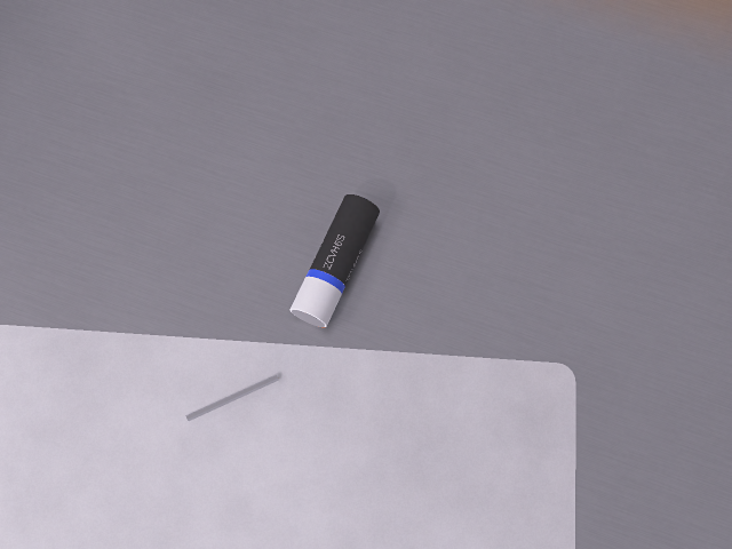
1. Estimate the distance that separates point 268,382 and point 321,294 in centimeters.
Approximately 5 centimetres.
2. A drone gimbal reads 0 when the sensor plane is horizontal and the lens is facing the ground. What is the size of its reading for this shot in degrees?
Approximately 18°.
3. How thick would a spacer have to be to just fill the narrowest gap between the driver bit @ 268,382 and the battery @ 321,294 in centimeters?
Approximately 3 centimetres.
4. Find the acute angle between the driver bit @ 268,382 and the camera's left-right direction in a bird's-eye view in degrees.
Approximately 25°.
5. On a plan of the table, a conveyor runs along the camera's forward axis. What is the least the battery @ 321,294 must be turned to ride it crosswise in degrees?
Approximately 66°.
